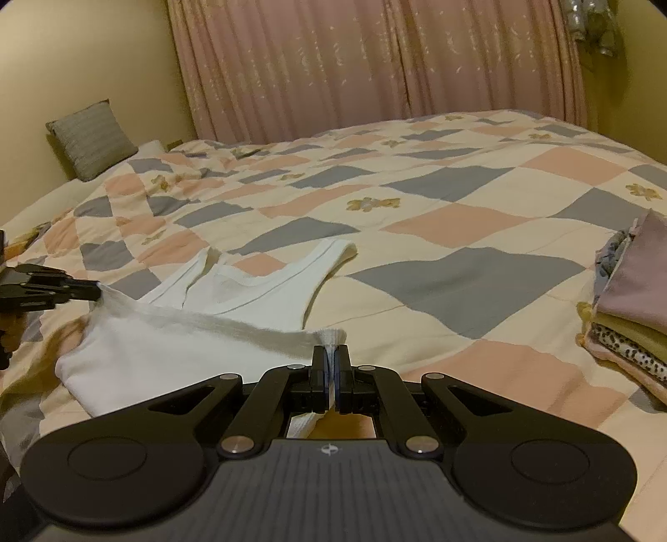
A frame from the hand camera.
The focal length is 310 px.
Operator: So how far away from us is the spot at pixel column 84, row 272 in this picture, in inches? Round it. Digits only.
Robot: 20
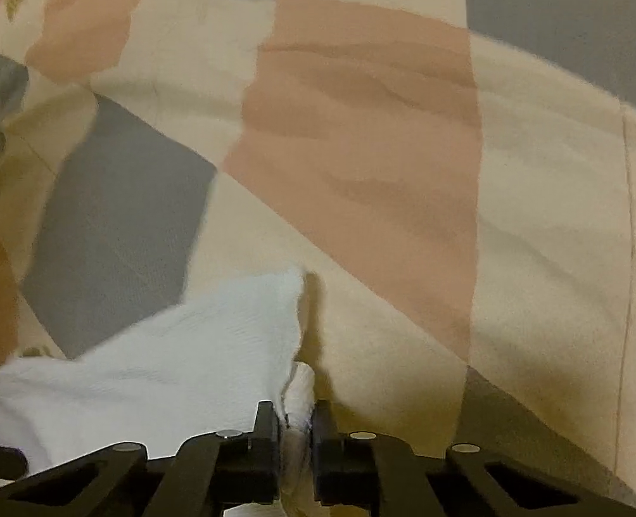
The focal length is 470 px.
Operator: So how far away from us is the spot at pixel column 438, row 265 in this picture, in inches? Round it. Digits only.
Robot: 6
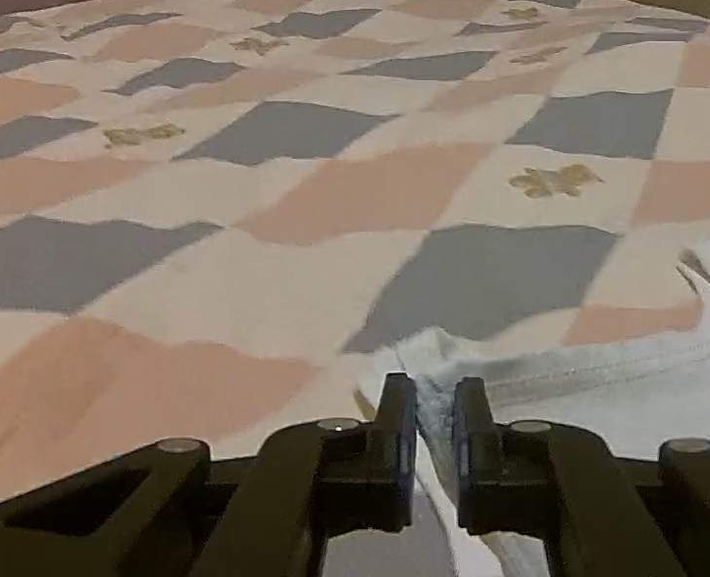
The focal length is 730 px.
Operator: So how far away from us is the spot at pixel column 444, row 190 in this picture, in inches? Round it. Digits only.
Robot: 20
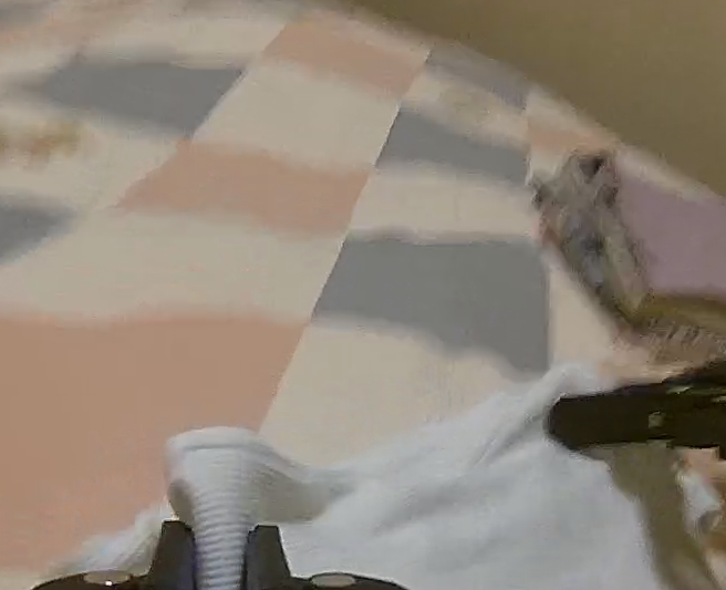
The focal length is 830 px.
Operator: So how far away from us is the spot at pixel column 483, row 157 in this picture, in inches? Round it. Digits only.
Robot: 27
